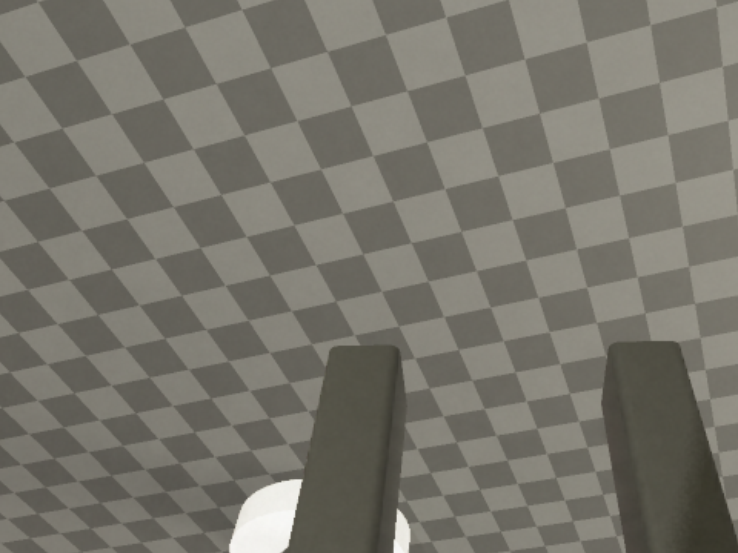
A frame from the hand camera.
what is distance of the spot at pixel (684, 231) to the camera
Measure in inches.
The depth is 9.9 inches.
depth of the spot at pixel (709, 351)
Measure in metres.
I'd estimate 0.286 metres.
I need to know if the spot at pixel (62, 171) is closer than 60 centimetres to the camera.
Yes
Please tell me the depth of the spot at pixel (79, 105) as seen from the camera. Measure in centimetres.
The camera is 25.4 centimetres from the spot at pixel (79, 105).
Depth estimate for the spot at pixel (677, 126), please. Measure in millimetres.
Its depth is about 226 millimetres.
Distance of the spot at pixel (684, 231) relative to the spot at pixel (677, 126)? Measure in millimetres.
Roughly 43 millimetres.
